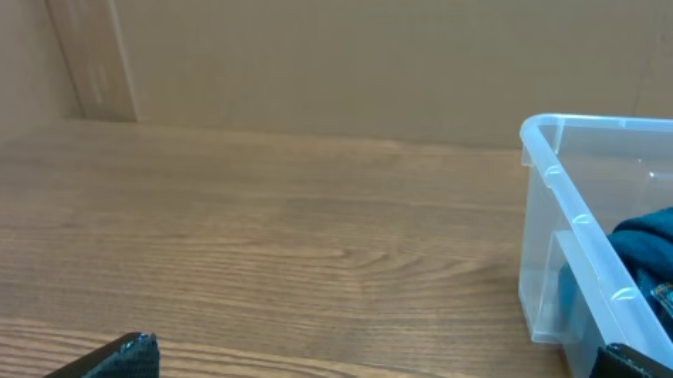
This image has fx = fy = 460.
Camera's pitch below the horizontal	29°
